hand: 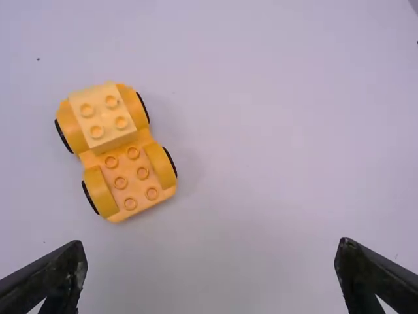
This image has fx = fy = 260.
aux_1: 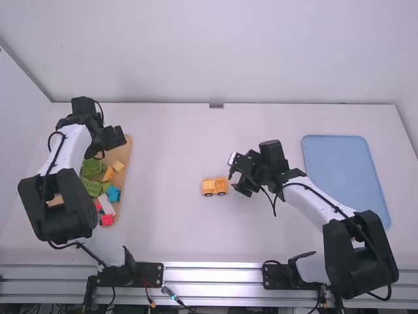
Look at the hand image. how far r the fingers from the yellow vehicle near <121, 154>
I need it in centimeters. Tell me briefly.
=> The gap from the gripper tips to the yellow vehicle near <121, 154> is around 11.3 cm.
